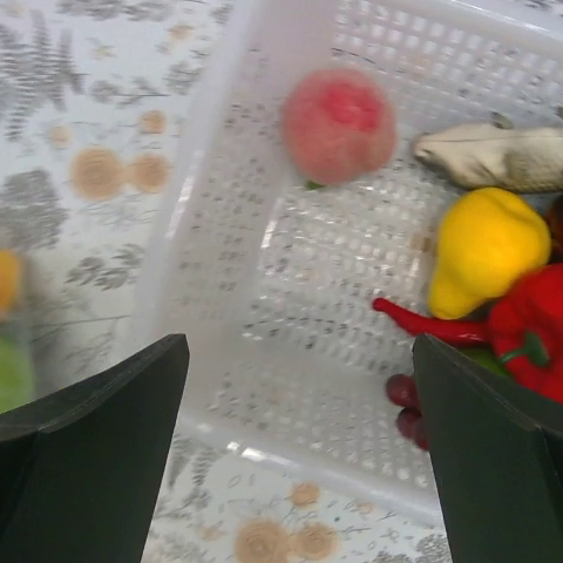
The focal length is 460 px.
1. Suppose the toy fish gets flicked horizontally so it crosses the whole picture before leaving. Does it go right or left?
Left.
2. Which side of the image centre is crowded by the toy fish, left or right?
Right.
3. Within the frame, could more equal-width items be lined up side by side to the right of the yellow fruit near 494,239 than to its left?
No.
